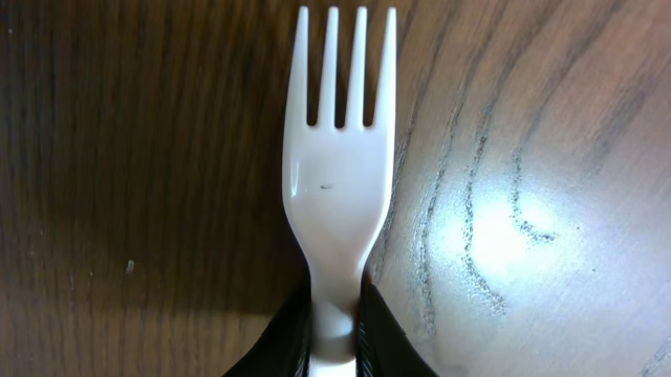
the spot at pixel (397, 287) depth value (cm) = 9.4
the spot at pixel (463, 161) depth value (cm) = 8.1
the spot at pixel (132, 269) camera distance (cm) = 9.4
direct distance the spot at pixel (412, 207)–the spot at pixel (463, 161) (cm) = 1.7
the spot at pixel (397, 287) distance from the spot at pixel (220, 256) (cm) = 4.9
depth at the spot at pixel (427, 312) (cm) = 9.7
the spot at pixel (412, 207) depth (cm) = 8.5
